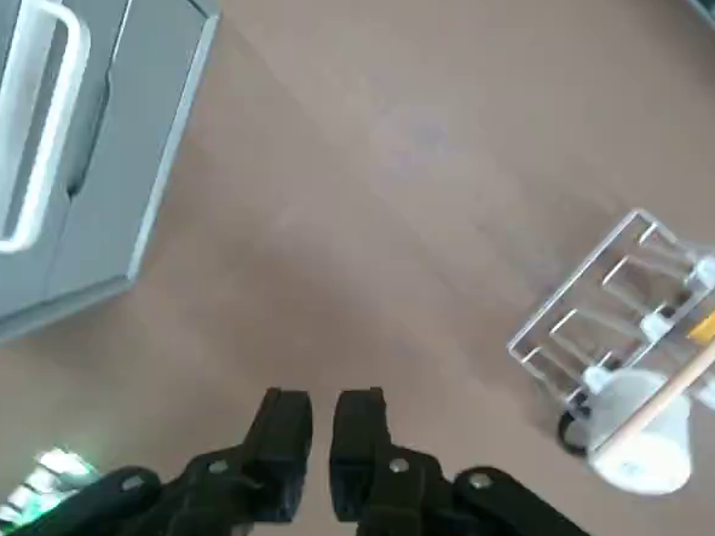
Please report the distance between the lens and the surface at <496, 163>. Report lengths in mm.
552 millimetres
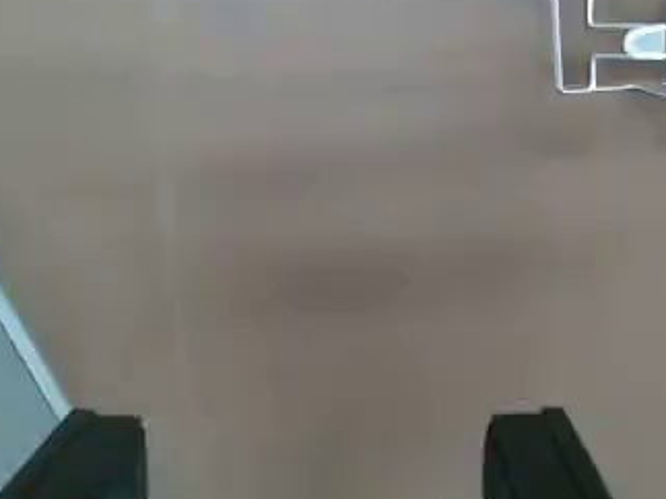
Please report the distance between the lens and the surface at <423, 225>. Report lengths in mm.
636 millimetres
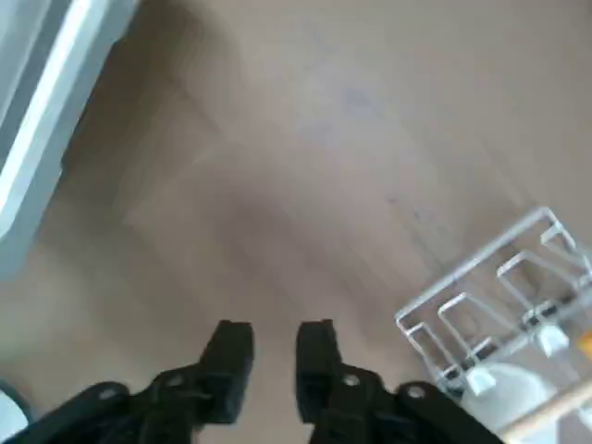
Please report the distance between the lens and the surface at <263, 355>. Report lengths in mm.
489 millimetres
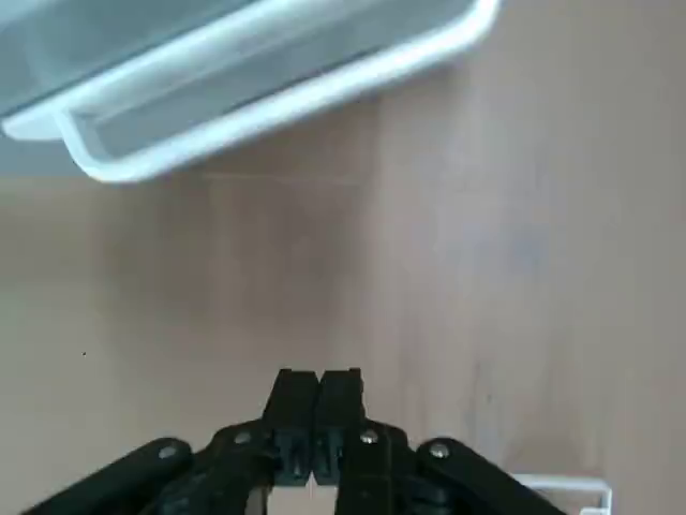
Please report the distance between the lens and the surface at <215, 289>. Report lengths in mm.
444 millimetres
